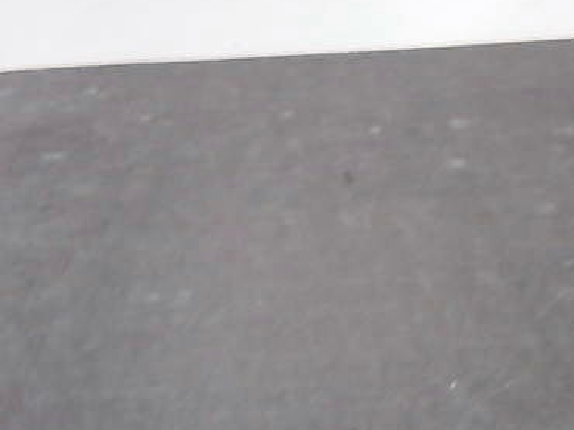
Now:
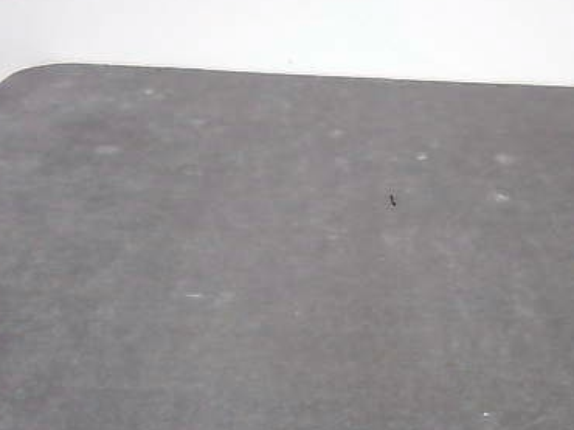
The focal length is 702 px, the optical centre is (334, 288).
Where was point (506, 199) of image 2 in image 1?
[462, 164]
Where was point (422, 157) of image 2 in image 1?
[375, 130]
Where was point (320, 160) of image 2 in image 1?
[272, 144]
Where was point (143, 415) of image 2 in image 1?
[107, 425]
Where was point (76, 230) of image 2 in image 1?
[27, 242]
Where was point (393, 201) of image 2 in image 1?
[348, 178]
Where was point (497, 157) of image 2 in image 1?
[450, 122]
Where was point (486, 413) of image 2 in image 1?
[453, 384]
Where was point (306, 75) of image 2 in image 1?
[253, 58]
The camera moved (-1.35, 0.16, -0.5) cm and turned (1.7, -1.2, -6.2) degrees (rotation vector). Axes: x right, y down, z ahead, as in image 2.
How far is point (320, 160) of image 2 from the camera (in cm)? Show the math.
In image 1: (272, 144)
Lens distortion: small
Corrected for the turn = (272, 144) rotated by (-1.7, 1.2, 6.2) degrees = (302, 161)
Shift in x = 302 − 320 = -18 px
Pixels from centre = 302 − 334 = -32 px
Depth = (focal length × move right − pixels from centre × move ahead) ÷ shift = (702 × (-1.35) − (-32) × (-0.5)) ÷ (-18) = (-947.7 − 16) ÷ (-18) = -963.7 ÷ (-18) = 53.5 cm
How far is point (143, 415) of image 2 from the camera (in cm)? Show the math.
In image 1: (107, 425)
Lens distortion: small
Corrected for the turn = (107, 425) rotated by (-1.7, 1.2, 6.2) degrees = (107, 421)
Shift in x = 107 − 143 = -36 px
Pixels from centre = 107 − 334 = -227 px
Depth = (focal length × move right − pixels from centre × move ahead) ÷ shift = (702 × (-1.35) − (-227) × (-0.5)) ÷ (-36) = (-947.7 − 113.5) ÷ (-36) = -1061.2 ÷ (-36) = 29.5 cm
